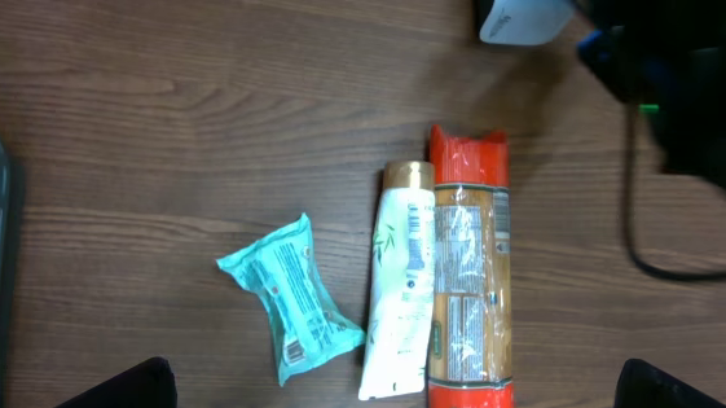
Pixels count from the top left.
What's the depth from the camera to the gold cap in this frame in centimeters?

37.4

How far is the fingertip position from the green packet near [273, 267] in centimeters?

27.3

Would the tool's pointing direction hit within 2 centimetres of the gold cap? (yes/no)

no

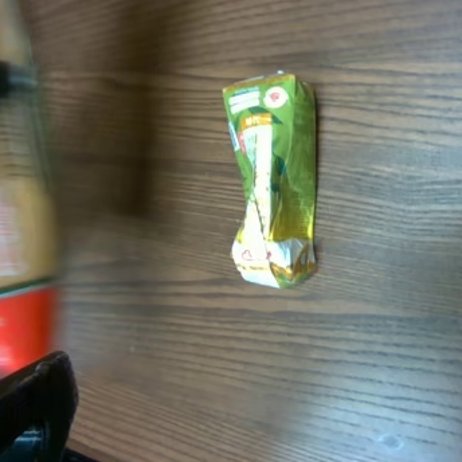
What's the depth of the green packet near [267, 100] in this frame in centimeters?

27.6

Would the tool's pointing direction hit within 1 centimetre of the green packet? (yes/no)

no

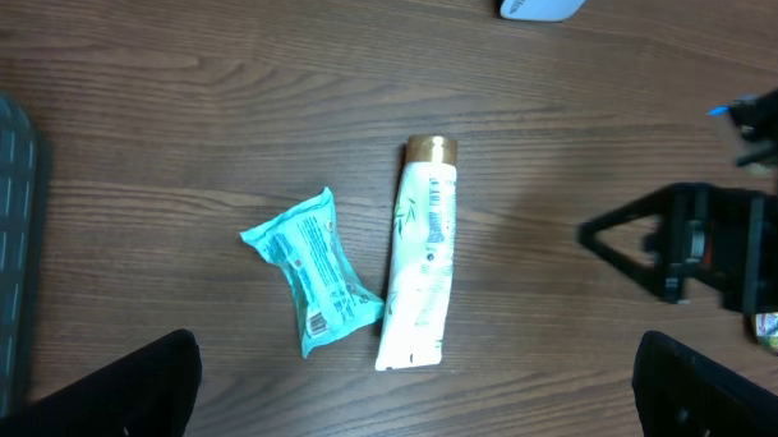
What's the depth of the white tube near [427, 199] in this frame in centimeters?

36.7

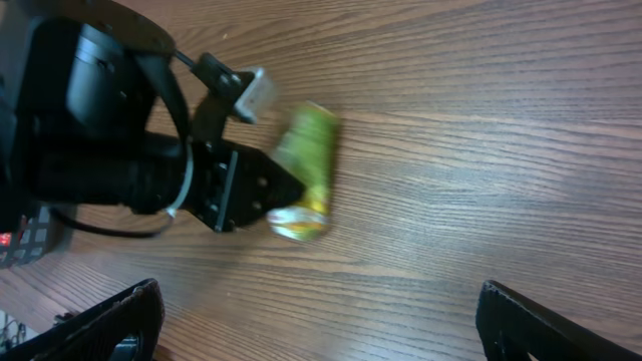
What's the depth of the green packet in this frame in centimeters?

34.9

